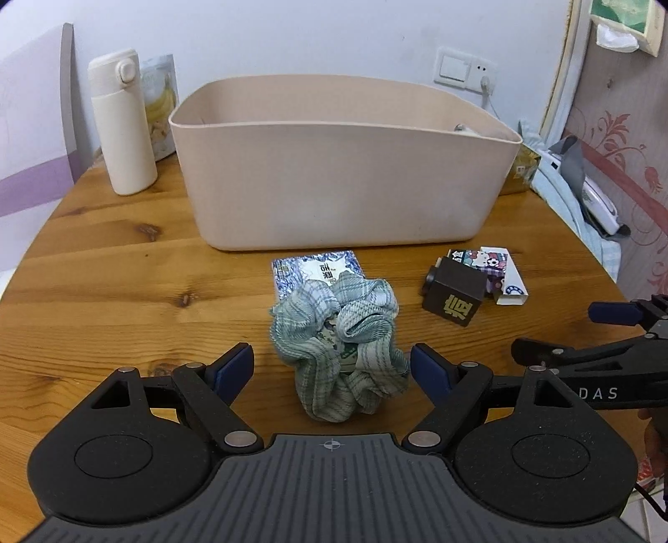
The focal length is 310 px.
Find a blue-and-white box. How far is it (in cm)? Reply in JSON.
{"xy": [317, 267], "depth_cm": 22.4}
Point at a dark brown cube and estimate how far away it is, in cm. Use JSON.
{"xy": [452, 297], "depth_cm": 21.3}
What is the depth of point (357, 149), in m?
0.189
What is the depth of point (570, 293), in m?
0.261
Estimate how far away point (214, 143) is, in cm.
17.3
